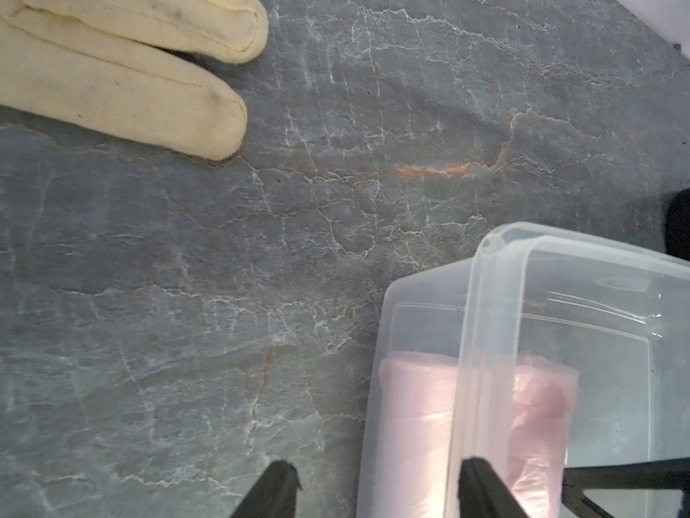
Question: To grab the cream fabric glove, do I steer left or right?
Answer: left

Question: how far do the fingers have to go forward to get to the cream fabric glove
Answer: roughly 3.3 inches

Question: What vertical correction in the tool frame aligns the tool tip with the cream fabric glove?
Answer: up 4.0 inches

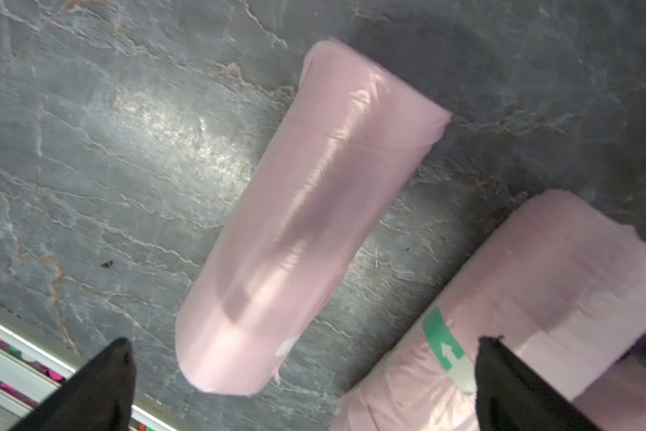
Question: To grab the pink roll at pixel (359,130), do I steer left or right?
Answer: right

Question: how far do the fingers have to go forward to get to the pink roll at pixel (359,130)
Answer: roughly 1.2 inches

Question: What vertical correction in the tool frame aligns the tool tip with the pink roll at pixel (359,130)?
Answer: up 2.0 inches

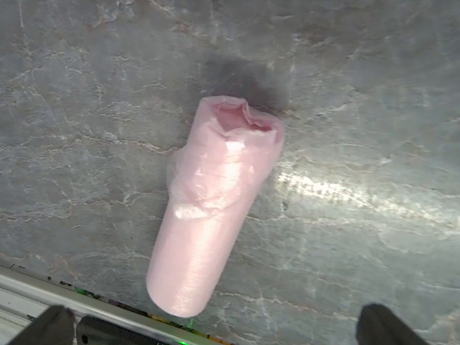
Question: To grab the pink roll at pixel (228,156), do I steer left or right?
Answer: right

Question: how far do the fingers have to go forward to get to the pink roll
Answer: roughly 2.8 inches

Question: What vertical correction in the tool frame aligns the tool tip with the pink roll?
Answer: up 0.6 inches

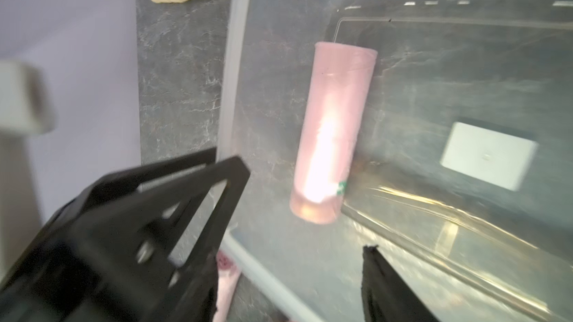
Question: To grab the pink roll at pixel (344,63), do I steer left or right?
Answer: right

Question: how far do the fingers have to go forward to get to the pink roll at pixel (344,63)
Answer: roughly 3.3 inches

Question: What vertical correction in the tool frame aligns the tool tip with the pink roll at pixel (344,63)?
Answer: up 2.3 inches

